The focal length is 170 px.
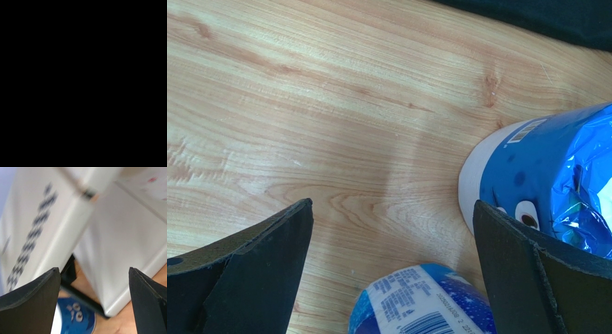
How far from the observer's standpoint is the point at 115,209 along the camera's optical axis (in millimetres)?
411

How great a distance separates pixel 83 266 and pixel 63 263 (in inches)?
10.19

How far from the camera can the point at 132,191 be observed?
1.230 feet

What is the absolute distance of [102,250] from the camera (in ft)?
1.393

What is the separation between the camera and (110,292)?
1.252 ft

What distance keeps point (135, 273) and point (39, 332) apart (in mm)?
73

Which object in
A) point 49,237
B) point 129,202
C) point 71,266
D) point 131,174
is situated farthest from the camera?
point 71,266

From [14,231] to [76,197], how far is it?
0.185 meters

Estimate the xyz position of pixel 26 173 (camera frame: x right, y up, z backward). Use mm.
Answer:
(-98, 134, -303)

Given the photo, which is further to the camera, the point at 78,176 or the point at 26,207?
the point at 26,207

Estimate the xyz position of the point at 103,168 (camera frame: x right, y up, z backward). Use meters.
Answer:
(0.018, 0.076, -0.158)

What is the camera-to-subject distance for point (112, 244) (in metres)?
0.400

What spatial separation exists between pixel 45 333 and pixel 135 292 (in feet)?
0.215

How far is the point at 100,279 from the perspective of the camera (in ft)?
1.355

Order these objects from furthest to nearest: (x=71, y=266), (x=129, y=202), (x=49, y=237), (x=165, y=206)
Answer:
(x=71, y=266), (x=129, y=202), (x=165, y=206), (x=49, y=237)

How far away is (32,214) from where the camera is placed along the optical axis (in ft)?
0.835

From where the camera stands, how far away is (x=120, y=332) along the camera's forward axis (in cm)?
37.5

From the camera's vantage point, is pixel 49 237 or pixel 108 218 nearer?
pixel 49 237

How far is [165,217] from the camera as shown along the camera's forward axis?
298 millimetres

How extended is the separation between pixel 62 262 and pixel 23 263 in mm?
73

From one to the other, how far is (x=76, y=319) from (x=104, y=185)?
329mm

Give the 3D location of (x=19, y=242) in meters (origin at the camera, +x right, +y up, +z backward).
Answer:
(-0.103, 0.014, -0.285)

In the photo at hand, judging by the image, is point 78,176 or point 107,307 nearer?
point 78,176
